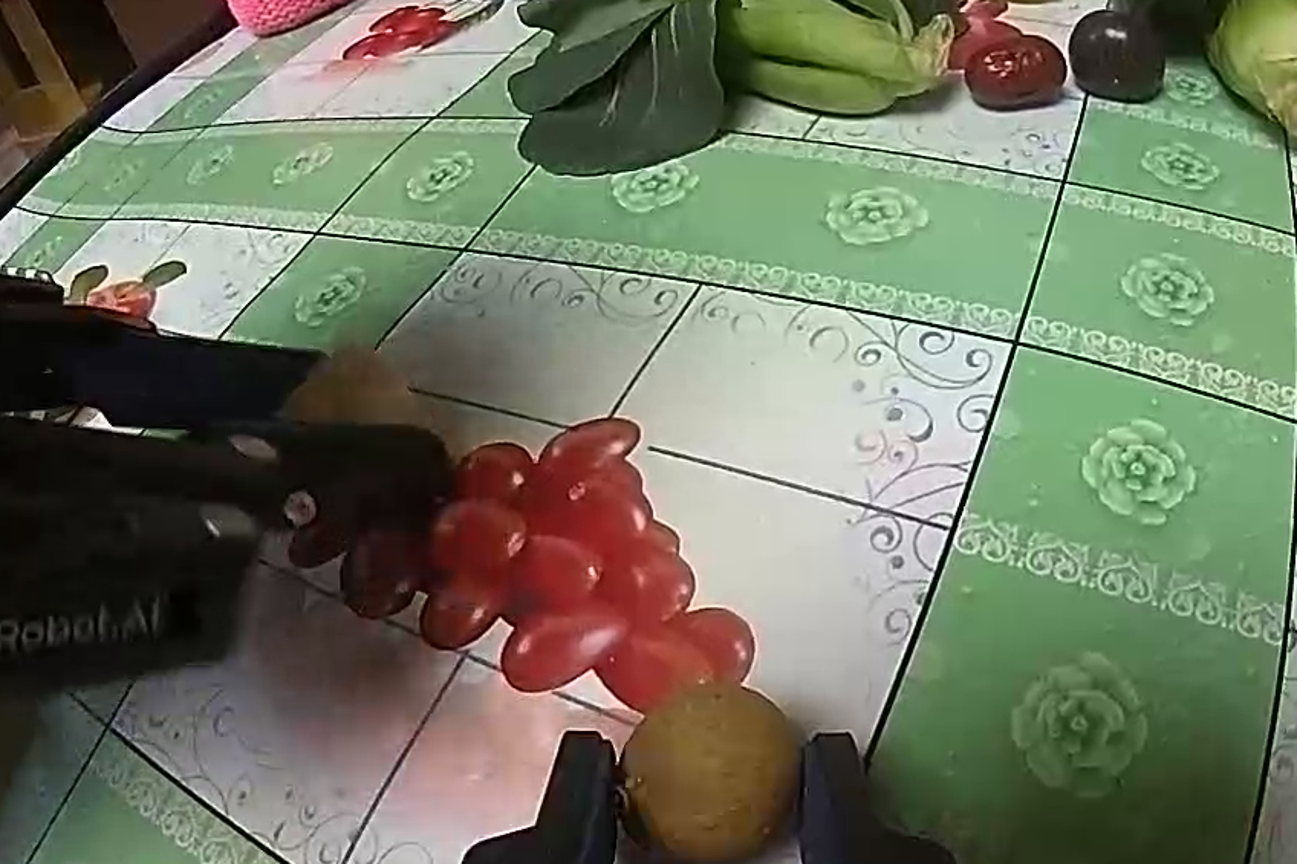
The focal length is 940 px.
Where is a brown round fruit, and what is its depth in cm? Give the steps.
Location: (711, 773)
Edges: (700, 863), (721, 676)
Span in the image = sqrt((721 - 700)^2 + (863 - 676)^2) = 188 px
True span ≈ 2.4 cm
Depth = focal length * true span / span in the image = 940 * 2.4 / 188 = 12.0 cm
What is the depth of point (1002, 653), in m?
0.136
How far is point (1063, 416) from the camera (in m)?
0.160
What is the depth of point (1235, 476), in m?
0.147
